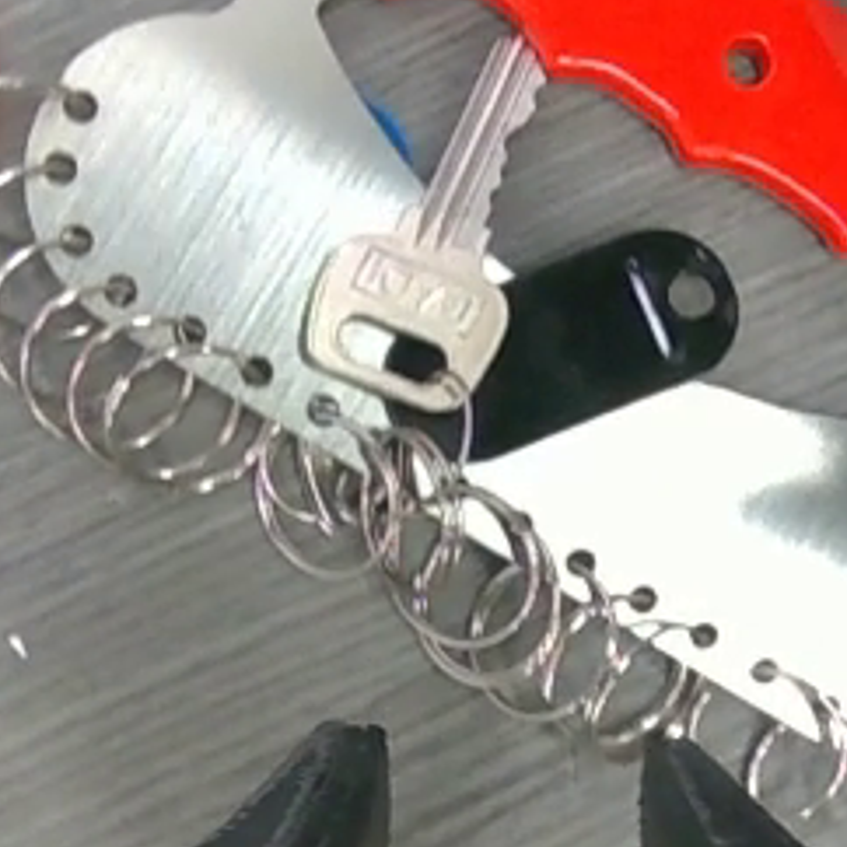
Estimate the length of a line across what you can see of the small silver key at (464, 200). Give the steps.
Actual size ≈ 5.2 cm
Endpoints: (369, 391), (536, 57)
Size in the image = sqrt((536 - 369)^2 + (391 - 57)^2) = 373 px
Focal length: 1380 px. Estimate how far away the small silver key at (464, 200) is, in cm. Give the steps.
Depth = focal length * actual size / size in the image = 1380 * 5.2 / 373 = 19.2 cm
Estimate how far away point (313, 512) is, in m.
0.19
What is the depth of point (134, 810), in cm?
19.2
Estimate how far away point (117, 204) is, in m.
0.18
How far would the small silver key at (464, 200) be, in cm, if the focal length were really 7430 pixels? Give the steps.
Depth = focal length * actual size / size in the image = 7430 * 5.2 / 373 = 103.6 cm
